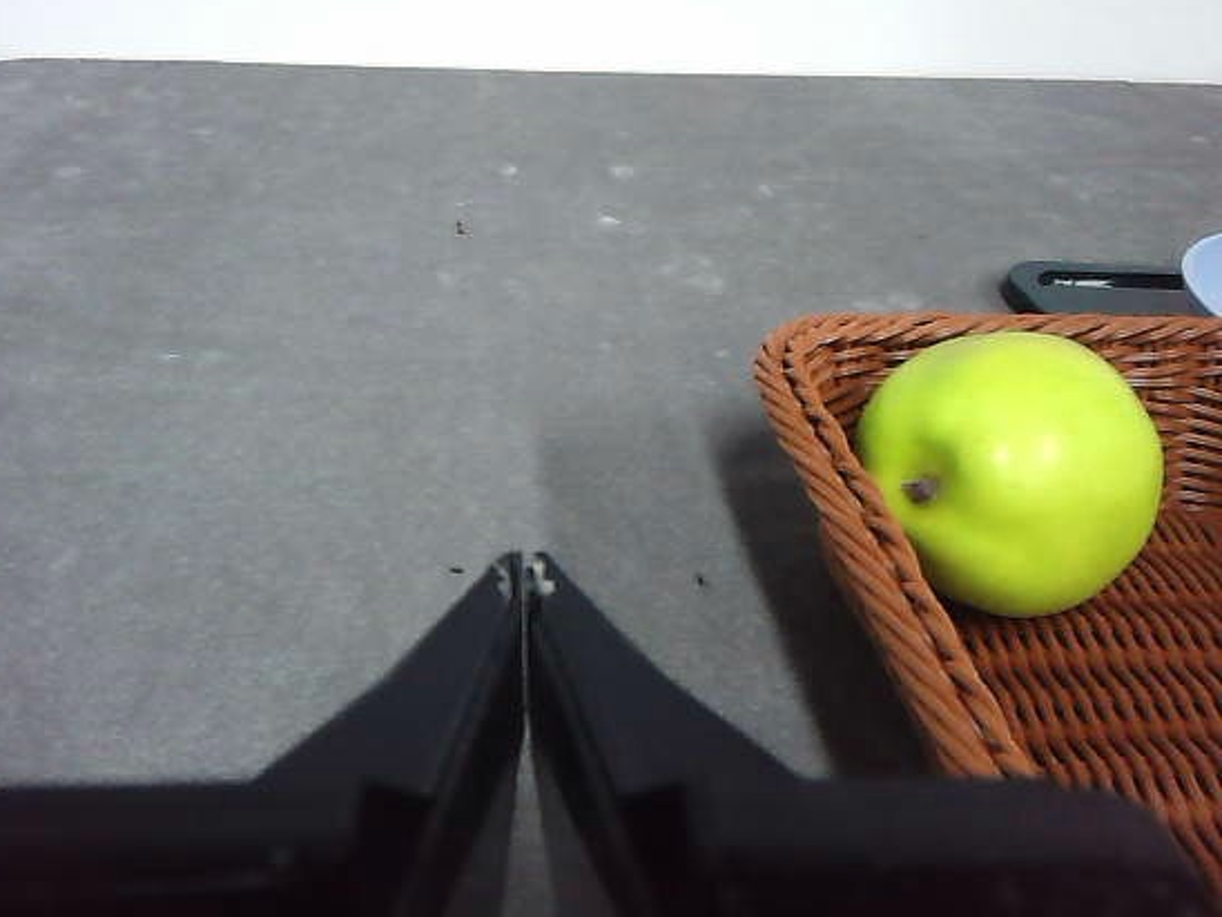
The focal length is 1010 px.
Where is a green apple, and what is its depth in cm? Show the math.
Pixel: (1009, 469)
Endpoints: (943, 342), (1098, 590)
Size in pixels = sqrt((1098 - 943)**2 + (590 - 342)**2) = 292 px
Actual size ~ 7.1 cm
Distance from the camera = focal length * actual size / size in pixels = 1010 * 7.1 / 292 = 24.6 cm
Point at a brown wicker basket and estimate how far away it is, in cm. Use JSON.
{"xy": [841, 494], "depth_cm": 24.0}
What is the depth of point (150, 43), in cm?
73.2
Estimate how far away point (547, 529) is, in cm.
32.2
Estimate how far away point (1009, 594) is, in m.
0.249
